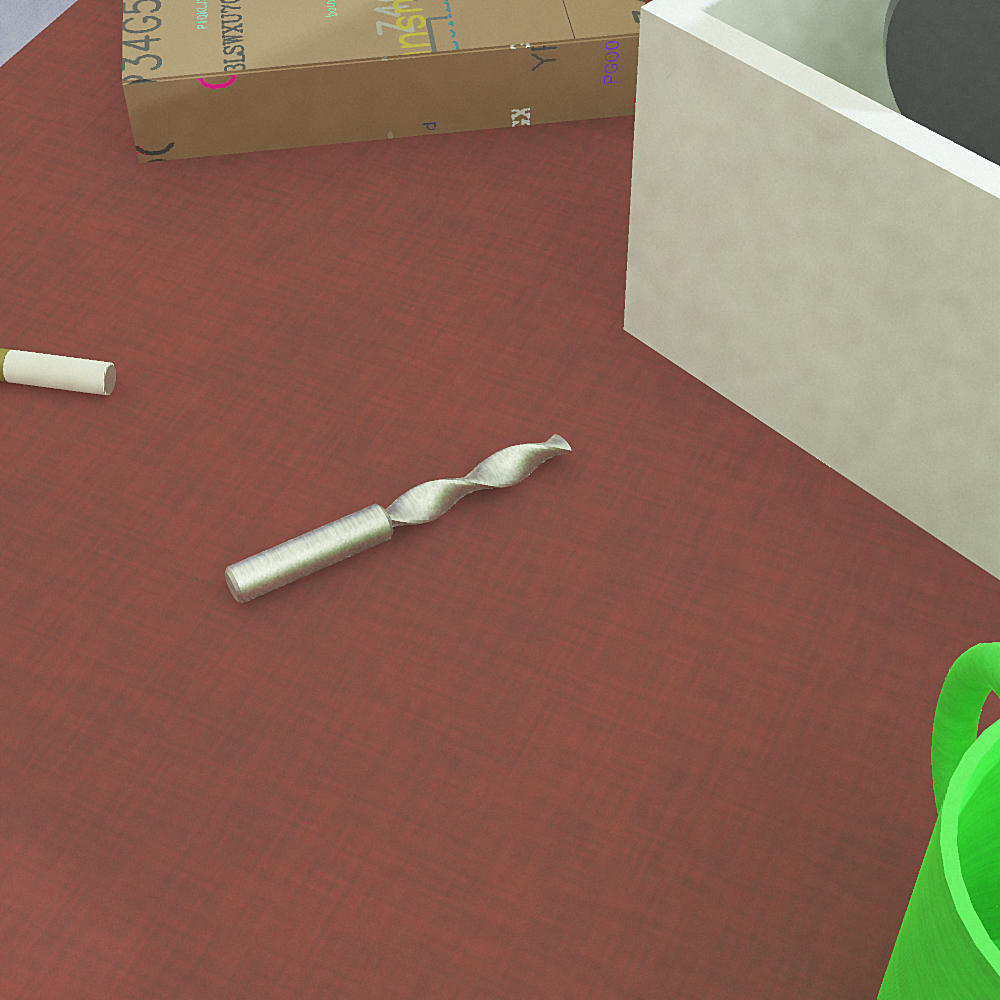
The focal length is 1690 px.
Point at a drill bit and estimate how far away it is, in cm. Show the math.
Position in the image: (381, 521)
Edge pixels: (229, 587), (566, 443)
Size in the image = sqrt((566 - 229)**2 + (587 - 443)**2) = 366 px
Real size ~ 11.0 cm
Distance from the camera = focal length * real size / size in the image = 1690 * 11.0 / 366 = 50.8 cm
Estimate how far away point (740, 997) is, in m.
0.400
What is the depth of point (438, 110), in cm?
62.4
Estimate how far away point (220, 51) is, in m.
0.608
